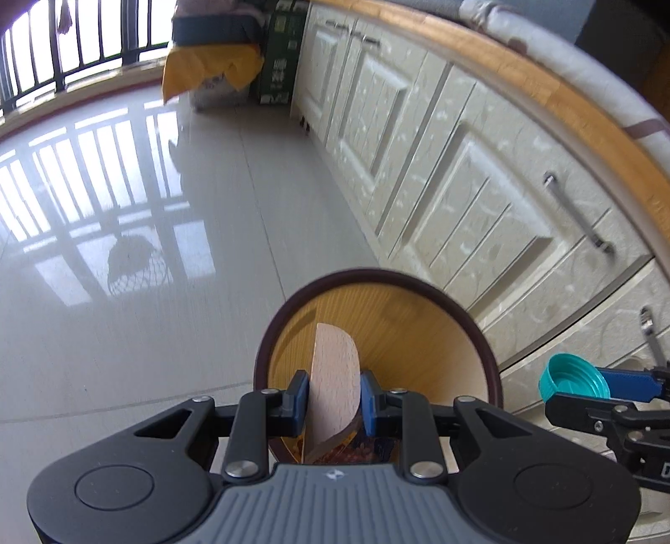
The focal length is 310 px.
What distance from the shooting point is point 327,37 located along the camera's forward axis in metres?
0.606

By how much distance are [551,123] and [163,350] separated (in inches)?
25.54

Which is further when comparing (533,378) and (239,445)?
(533,378)

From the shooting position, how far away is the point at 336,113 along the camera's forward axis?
673mm

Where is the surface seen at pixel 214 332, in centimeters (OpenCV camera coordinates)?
(-21.8, 5.0, 53.8)

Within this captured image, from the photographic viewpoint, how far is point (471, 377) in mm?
323

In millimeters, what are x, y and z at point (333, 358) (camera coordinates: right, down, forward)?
(0, 26, 153)

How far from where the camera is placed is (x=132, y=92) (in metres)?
1.016

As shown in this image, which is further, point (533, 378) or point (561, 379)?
point (533, 378)

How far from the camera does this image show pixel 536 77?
7.64 inches

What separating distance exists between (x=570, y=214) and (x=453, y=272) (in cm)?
21.3

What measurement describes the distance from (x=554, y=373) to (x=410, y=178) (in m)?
0.414

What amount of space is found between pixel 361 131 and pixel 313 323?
0.466 metres

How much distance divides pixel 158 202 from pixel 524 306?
80.8 centimetres

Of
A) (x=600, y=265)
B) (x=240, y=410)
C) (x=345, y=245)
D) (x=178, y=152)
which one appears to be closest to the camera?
(x=240, y=410)

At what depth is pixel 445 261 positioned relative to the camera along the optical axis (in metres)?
0.449

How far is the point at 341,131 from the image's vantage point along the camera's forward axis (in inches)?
26.56

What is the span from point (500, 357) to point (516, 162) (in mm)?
251

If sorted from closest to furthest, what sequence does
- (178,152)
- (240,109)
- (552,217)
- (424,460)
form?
(424,460) < (552,217) < (178,152) < (240,109)

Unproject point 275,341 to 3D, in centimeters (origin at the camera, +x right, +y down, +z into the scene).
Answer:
(-5.3, 3.2, 27.8)

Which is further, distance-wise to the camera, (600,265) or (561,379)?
(600,265)

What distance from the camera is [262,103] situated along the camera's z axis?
100.8 centimetres

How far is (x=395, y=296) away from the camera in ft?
1.174
